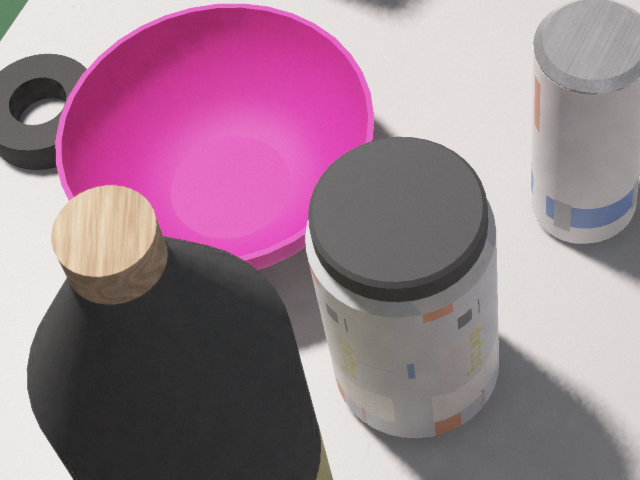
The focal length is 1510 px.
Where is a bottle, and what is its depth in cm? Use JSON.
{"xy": [166, 357], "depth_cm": 44.5}
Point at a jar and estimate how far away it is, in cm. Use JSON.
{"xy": [406, 284], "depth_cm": 59.5}
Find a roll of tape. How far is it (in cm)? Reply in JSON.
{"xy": [26, 91], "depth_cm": 83.8}
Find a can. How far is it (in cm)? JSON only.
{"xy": [586, 120], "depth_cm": 66.8}
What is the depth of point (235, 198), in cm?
79.5
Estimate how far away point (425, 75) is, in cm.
82.8
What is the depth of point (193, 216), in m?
0.792
